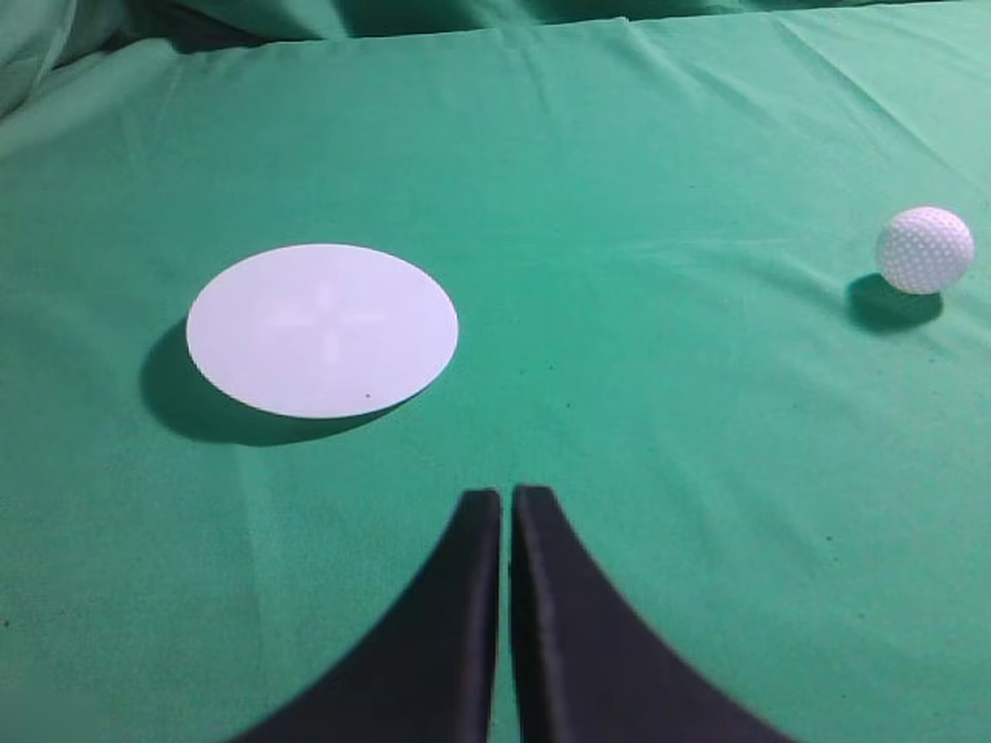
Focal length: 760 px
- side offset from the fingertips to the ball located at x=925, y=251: Right by 18 centimetres.
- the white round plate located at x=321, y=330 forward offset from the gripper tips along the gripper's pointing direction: 22 centimetres.
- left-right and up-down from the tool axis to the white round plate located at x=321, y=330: Left by 8 centimetres, down by 4 centimetres.
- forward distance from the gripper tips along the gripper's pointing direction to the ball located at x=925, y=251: 23 centimetres.
